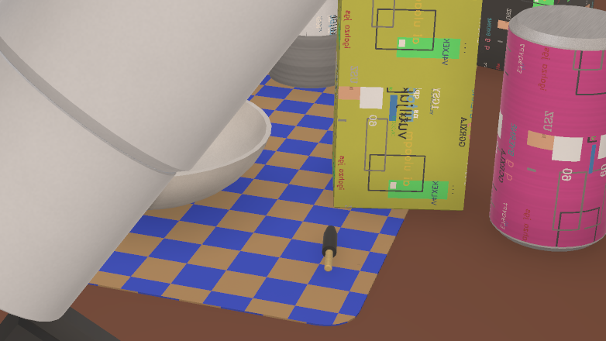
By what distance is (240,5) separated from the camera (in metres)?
0.258

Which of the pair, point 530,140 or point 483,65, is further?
point 483,65

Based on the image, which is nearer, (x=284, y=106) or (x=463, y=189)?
(x=463, y=189)

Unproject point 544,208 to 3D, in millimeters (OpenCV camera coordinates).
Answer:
(129, 20, 631)

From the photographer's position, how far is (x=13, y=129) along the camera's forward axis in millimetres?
260

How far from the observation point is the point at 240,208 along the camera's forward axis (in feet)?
2.232

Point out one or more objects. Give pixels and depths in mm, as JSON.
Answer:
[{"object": "plug", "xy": [329, 246], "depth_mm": 626}, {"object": "can", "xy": [560, 125], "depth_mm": 610}]

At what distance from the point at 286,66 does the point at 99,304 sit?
0.323m

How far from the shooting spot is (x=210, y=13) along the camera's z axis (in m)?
0.257

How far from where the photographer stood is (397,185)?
0.678 m

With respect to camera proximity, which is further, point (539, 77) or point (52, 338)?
point (539, 77)

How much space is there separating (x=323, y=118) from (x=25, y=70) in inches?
21.76

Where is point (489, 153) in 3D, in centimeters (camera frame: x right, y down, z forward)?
(12.1, -1.1, 76.3)

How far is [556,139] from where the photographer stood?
2.013 feet

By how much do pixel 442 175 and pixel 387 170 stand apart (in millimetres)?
32

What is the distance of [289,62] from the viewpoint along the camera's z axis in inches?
33.69

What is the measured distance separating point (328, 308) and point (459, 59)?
16.1 centimetres

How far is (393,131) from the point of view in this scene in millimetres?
664
